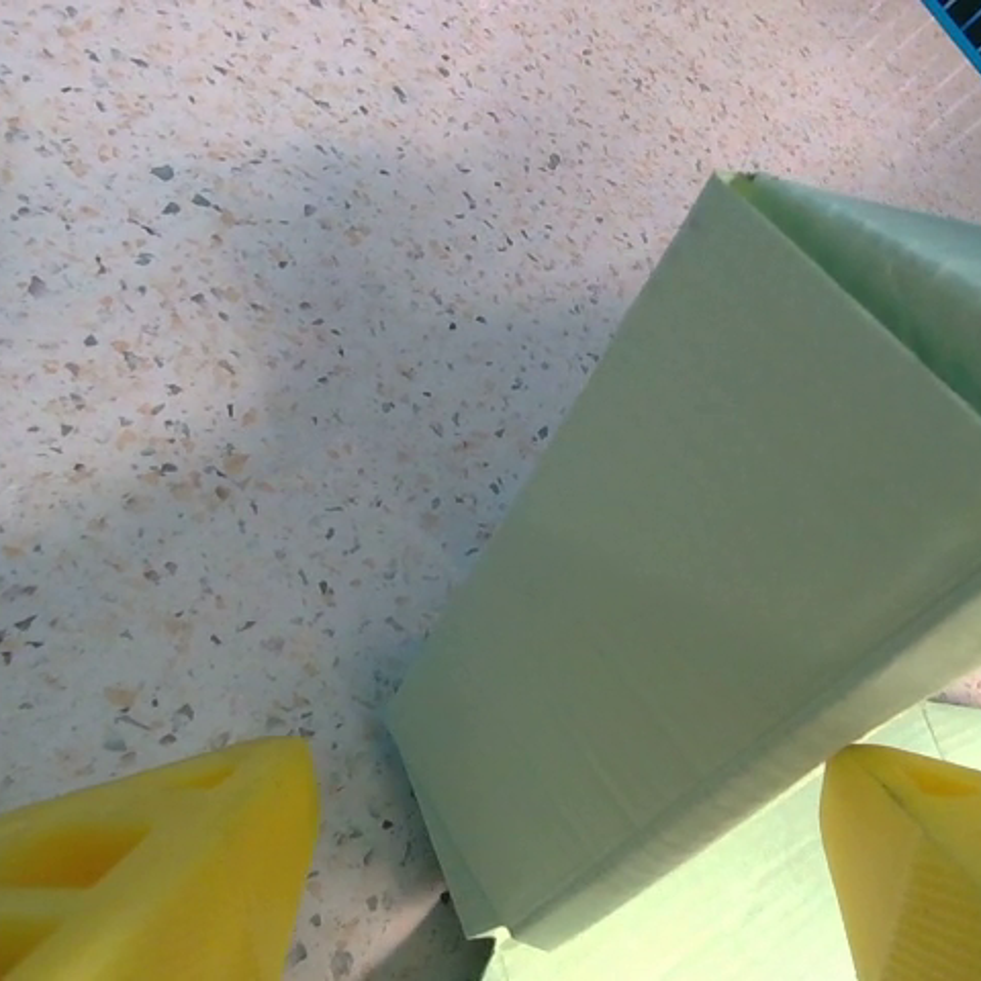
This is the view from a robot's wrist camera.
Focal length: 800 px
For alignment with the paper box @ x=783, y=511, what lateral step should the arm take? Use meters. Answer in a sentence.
To be in line with the paper box @ x=783, y=511, the fingertips should slide 0.019 meters right.
